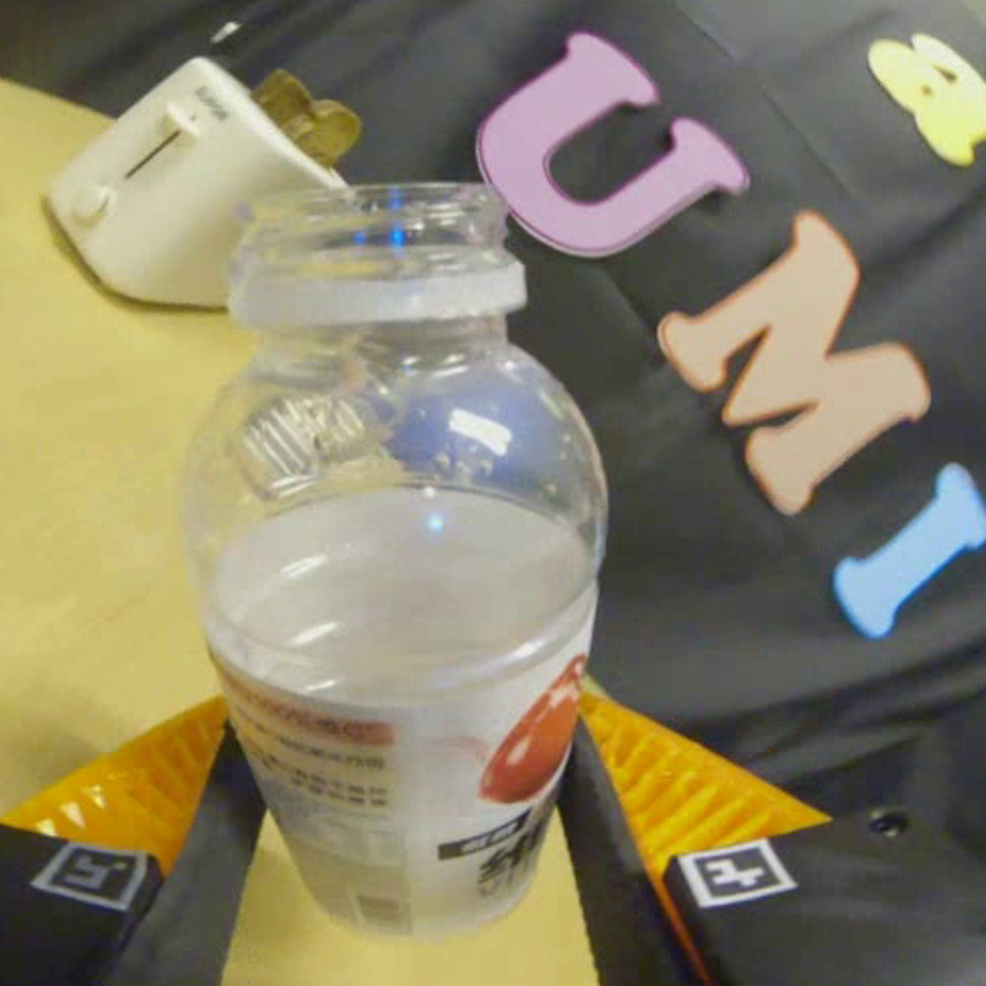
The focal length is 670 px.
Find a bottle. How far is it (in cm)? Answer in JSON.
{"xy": [397, 495], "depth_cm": 8.3}
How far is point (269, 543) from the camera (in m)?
0.084
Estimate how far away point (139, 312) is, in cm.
41.9
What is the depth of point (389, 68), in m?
0.762
